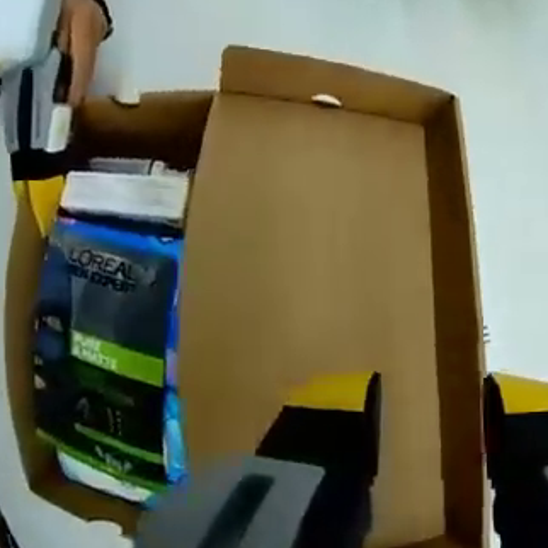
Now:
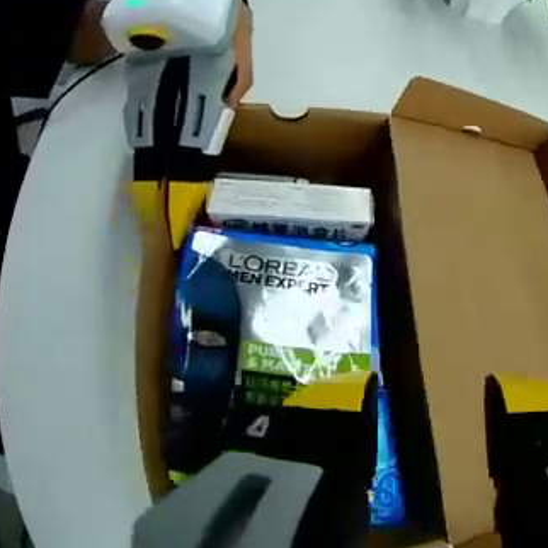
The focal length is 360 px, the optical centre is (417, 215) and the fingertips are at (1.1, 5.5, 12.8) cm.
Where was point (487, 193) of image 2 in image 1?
[343, 175]
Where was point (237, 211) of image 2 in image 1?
[81, 205]
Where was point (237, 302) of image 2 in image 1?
[70, 293]
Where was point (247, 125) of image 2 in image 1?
[100, 113]
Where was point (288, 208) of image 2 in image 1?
[118, 201]
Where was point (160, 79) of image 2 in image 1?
[20, 88]
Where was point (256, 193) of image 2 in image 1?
[94, 186]
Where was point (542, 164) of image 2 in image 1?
[429, 138]
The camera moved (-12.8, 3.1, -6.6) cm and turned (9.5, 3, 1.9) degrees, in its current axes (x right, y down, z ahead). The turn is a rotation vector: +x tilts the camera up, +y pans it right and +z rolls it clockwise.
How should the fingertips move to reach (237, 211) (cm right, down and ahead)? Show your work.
Same point in image 1: (81, 205)
Lens distortion: too large to triangulate
Estimated depth ~ 22.0 cm
Right of the camera ~ -12.1 cm
Down from the camera ~ -0.2 cm
From the fingertips = (right, down, depth) - fingertips = (-12.1, -0.2, 22.0) - (1.1, 5.5, 12.8) = (-13.2, -5.7, 9.2) cm
Is that point where the fingertips would close? no
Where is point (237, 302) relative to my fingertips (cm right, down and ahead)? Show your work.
Same point in image 1: (70, 293)
Lens distortion: too large to triangulate
Estimated depth ~ 19.4 cm
Right of the camera ~ -10.9 cm
Down from the camera ~ 5.3 cm
From the fingertips = (right, down, depth) - fingertips = (-10.9, 5.3, 19.4) - (1.1, 5.5, 12.8) = (-12.0, -0.2, 6.6) cm
Is that point where the fingertips would close? no
